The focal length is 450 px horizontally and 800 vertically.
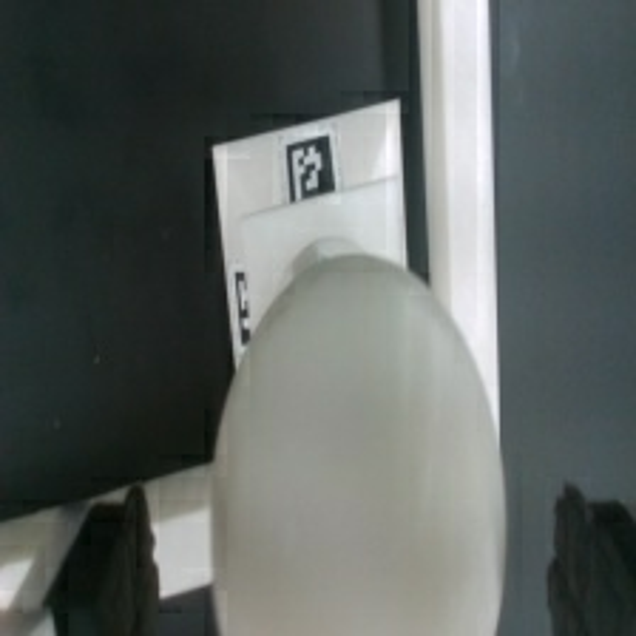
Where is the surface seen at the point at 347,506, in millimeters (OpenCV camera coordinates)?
(6, 25, 104)

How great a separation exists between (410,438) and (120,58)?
17.2 cm

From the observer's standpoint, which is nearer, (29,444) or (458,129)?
(458,129)

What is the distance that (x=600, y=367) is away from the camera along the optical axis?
243mm

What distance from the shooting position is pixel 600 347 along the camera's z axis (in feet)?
0.795

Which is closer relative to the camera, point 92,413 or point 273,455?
point 273,455

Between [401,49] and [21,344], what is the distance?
19.9 cm

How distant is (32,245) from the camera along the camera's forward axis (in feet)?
0.691

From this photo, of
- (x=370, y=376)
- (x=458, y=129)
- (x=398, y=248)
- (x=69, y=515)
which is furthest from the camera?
(x=69, y=515)

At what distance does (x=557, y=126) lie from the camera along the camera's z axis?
0.227 m

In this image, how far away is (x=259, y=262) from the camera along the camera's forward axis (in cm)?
16.2

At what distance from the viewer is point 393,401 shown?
0.339ft

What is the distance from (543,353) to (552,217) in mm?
41

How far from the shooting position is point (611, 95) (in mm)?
227

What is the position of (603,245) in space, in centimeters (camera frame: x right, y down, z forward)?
(14.7, -2.0, 23.6)

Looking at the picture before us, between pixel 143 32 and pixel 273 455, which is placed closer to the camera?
pixel 273 455

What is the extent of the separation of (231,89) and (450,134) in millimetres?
101

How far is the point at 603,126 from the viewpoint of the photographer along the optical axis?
229 mm

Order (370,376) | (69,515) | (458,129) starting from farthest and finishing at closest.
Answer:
(69,515)
(458,129)
(370,376)

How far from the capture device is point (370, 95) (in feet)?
0.710

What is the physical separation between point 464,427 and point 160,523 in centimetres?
14.5

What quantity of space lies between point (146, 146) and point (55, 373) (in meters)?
0.077

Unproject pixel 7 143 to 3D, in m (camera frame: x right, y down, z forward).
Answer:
(-0.144, -0.044, 0.205)
